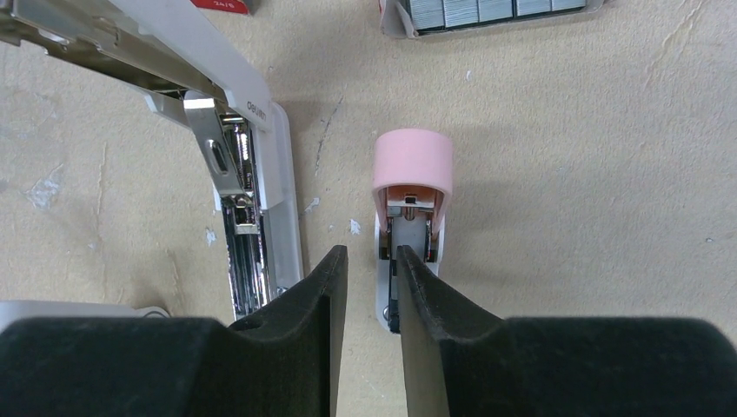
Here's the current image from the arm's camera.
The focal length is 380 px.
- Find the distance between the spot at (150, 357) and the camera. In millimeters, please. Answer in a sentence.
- From the viewpoint of this photo, the spot at (150, 357) is 32 mm away.
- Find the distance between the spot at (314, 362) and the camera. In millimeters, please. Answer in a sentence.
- From the viewpoint of this photo, the spot at (314, 362) is 73 mm away.
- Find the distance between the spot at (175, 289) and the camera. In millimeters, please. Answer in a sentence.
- From the viewpoint of this photo, the spot at (175, 289) is 192 mm away.
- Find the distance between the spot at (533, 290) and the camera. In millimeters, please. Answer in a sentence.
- From the viewpoint of this photo, the spot at (533, 290) is 174 mm away.
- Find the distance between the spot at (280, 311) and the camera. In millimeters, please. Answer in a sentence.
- From the viewpoint of this photo, the spot at (280, 311) is 83 mm away.
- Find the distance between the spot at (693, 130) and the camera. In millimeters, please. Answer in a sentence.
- From the viewpoint of this photo, the spot at (693, 130) is 151 mm away.
